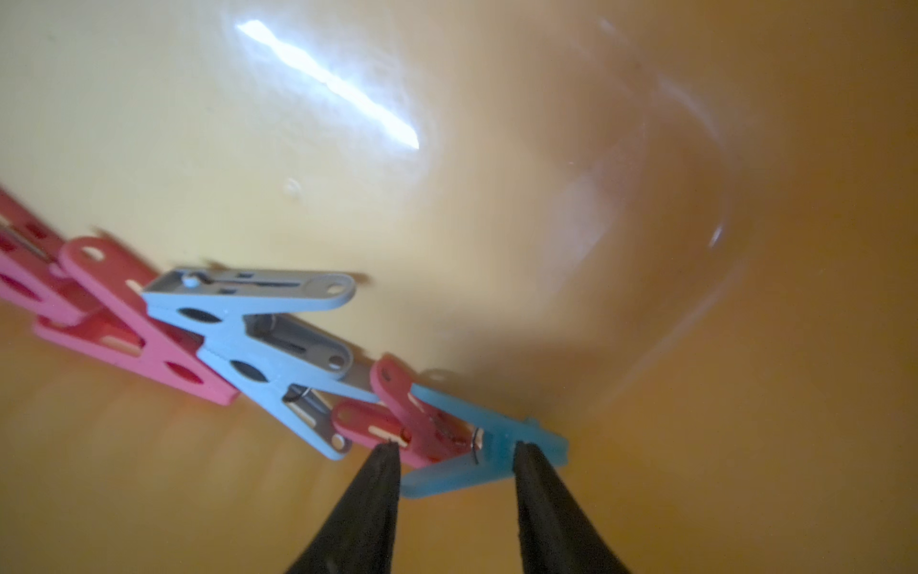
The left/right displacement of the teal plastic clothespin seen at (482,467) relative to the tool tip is 0.9 cm to the right.
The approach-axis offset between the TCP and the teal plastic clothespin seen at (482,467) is 1.1 cm.
